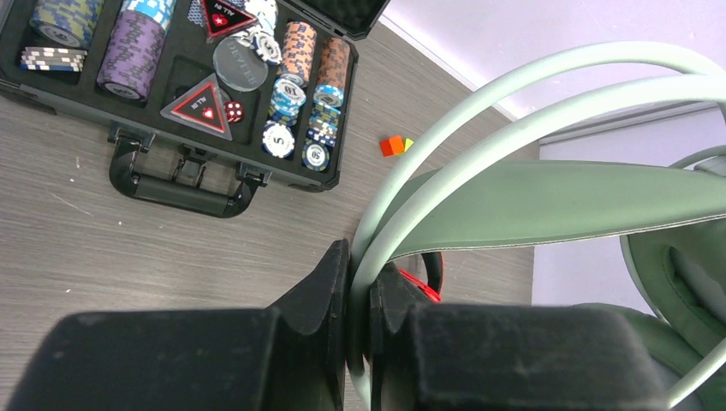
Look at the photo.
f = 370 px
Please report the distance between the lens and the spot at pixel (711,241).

14.5 centimetres

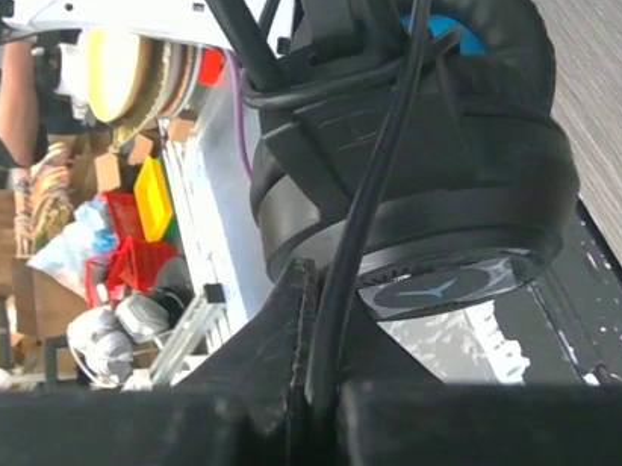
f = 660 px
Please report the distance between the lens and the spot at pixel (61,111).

150.6 centimetres

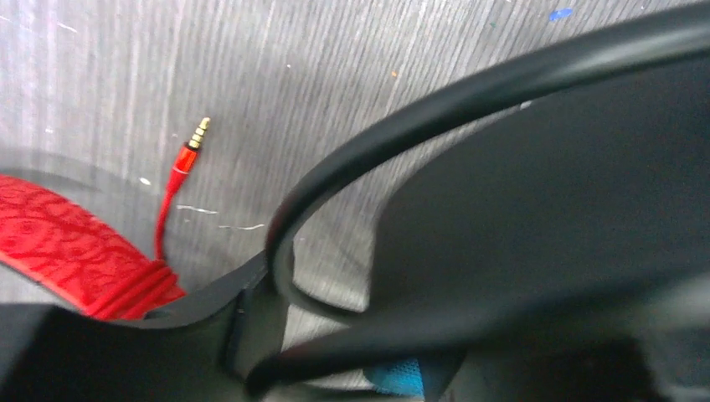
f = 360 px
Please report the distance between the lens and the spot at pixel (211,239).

16.8 centimetres

